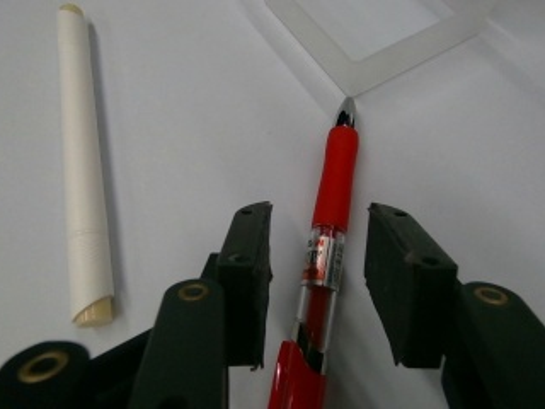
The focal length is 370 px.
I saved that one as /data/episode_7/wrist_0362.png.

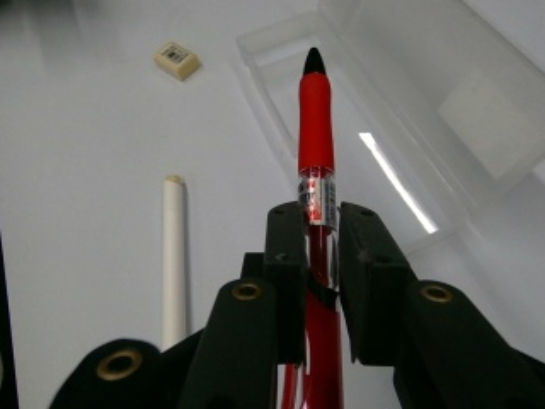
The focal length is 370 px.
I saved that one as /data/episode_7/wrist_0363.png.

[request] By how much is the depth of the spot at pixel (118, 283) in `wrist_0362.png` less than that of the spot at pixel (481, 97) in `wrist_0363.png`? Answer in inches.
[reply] 2.6 inches
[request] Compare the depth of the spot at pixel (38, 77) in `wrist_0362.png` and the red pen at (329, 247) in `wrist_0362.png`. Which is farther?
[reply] the spot at pixel (38, 77) in `wrist_0362.png`
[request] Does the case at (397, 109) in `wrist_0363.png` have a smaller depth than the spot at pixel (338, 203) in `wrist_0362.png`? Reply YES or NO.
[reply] NO
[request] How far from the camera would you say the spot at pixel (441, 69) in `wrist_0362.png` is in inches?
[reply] approx. 5.8 inches
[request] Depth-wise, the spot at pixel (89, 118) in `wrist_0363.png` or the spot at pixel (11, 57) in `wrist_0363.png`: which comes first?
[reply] the spot at pixel (89, 118) in `wrist_0363.png`
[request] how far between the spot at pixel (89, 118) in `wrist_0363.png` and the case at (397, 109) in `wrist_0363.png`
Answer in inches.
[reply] approx. 9.4 inches
